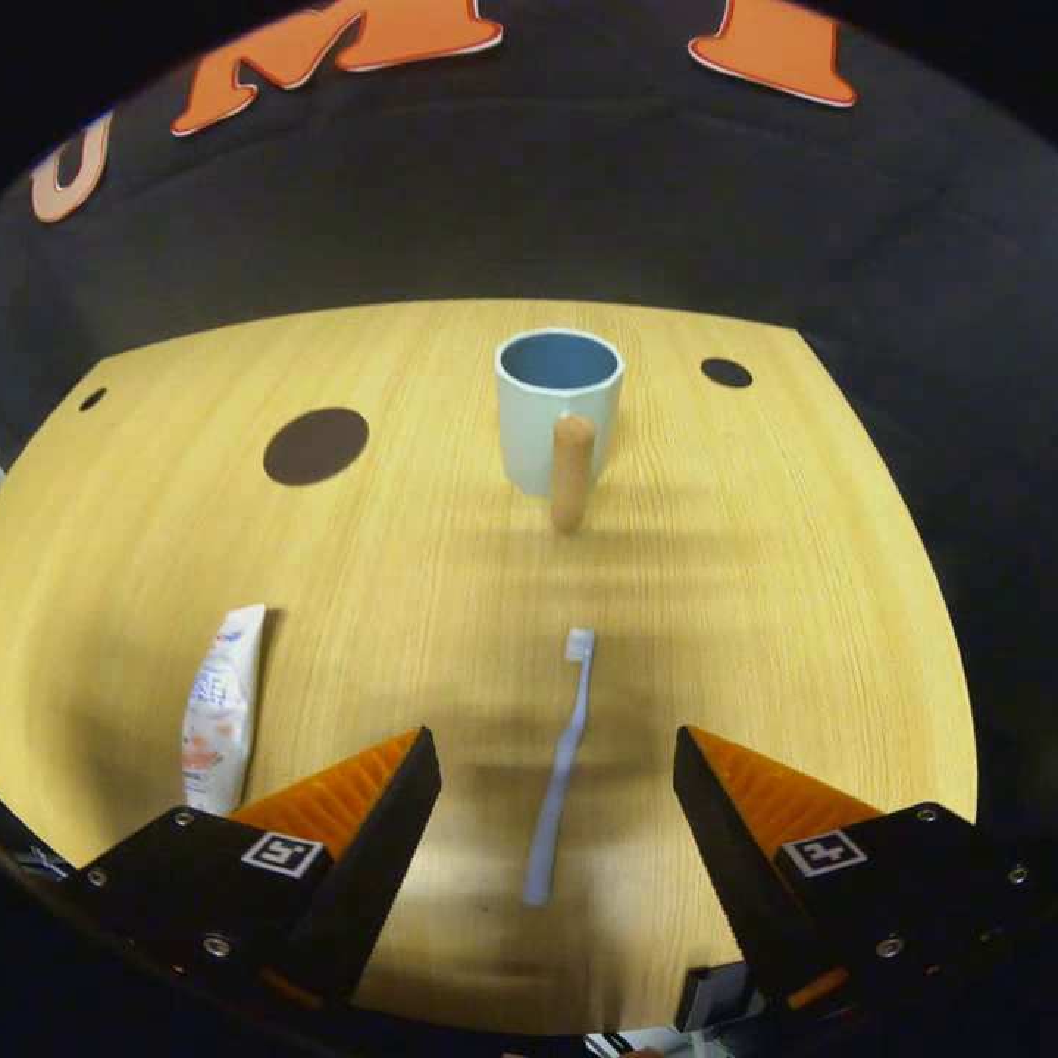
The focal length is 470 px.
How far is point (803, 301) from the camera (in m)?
0.433
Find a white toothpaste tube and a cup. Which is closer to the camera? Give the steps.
White toothpaste tube: pixel (216, 725), depth ≈ 19.1 cm
Cup: pixel (556, 365), depth ≈ 29.9 cm
Comparison: 19.1 < 29.9
Answer: white toothpaste tube
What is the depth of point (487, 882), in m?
0.175
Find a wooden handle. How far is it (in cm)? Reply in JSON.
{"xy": [576, 431], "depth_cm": 22.2}
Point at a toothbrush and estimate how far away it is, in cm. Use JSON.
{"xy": [582, 634], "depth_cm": 25.9}
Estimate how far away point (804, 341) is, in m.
0.487
